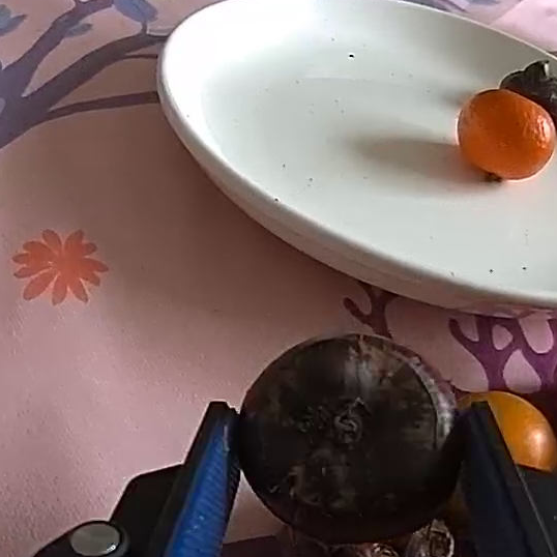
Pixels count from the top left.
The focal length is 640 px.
- Jaw opening for the dark round fruit near (346, 424)? Tell me briefly.
- 3.9cm wide.
- Of the dark round fruit near (346, 424) and the white plate near (317, 107), which lies nearer to the camera? Answer in a sentence.
- Pretty sure it's the dark round fruit.
